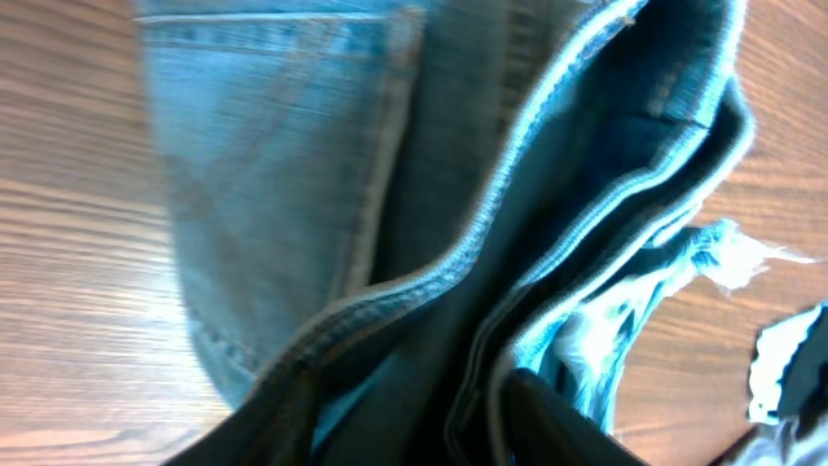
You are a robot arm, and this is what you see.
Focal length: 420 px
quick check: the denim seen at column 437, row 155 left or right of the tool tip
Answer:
Right
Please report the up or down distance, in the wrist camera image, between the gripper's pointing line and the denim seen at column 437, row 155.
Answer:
1 cm up
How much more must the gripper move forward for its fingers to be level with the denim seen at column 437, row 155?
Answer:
Approx. 15 cm
